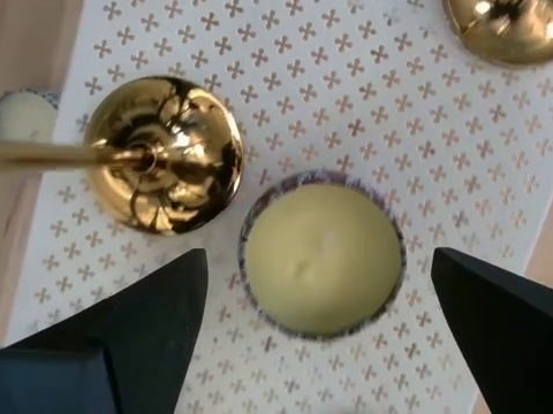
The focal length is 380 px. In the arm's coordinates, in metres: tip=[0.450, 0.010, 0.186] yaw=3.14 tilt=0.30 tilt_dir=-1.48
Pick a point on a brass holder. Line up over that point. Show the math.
Brass holder: pixel (161, 150)
Spot straight below the gripper: (326, 258)
Offset right in the picture ≈ -0.062 m
Offset up in the picture ≈ 0.039 m
Picture right, in the arm's axes = (cos(yaw), sin(yaw)) = (cos(3.14), sin(3.14)) = (-1.000, 0.002)
Picture up, in the arm's axes = (-sin(yaw), cos(yaw)) = (-0.002, -1.000)
Move = offset right × picture right + offset up × picture up = -0.062 × (-1.000, 0.002) + 0.039 × (-0.002, -1.000) = (0.062, -0.039) m
Goal = tip + move = (0.450, 0.010) + (0.062, -0.039) = (0.512, -0.029) m
Distance to move = √(0.062² + (-0.039)²) = 0.073 m
Already lined up (within 0.02 m)? 0.073 ≥ 0.02, so no
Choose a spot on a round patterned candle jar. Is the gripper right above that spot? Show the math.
Round patterned candle jar: pixel (323, 254)
Spot straight below the gripper: (326, 258)
Offset right in the picture ≈ -0.001 m
Offset up in the picture ≈ 0.001 m
Picture right, in the arm's axes = (cos(yaw), sin(yaw)) = (cos(3.14), sin(3.14)) = (-1.000, 0.002)
Picture up, in the arm's axes = (-sin(yaw), cos(yaw)) = (-0.002, -1.000)
Move = offset right × picture right + offset up × picture up = -0.001 × (-1.000, 0.002) + 0.001 × (-0.002, -1.000) = (0.001, -0.001) m
Goal = tip + move = (0.450, 0.010) + (0.001, -0.001) = (0.451, 0.009) m
Distance to move = √(0.001² + (-0.001)²) = 0.001 m
Lined up (within 0.02 m)? 0.001 < 0.02, so yes
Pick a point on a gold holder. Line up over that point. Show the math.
Gold holder: pixel (520, 32)
Spot straight below the gripper: (326, 258)
Offset right in the picture ≈ 0.075 m
Offset up in the picture ≈ 0.085 m
Picture right, in the arm's axes = (cos(yaw), sin(yaw)) = (cos(3.14), sin(3.14)) = (-1.000, 0.002)
Picture up, in the arm's axes = (-sin(yaw), cos(yaw)) = (-0.002, -1.000)
Move = offset right × picture right + offset up × picture up = 0.075 × (-1.000, 0.002) + 0.085 × (-0.002, -1.000) = (-0.075, -0.085) m
Goal = tip + move = (0.450, 0.010) + (-0.075, -0.085) = (0.375, -0.075) m
Distance to move = √((-0.075)² + (-0.085)²) = 0.113 m
Already lined up (within 0.02 m)? 0.113 ≥ 0.02, so no
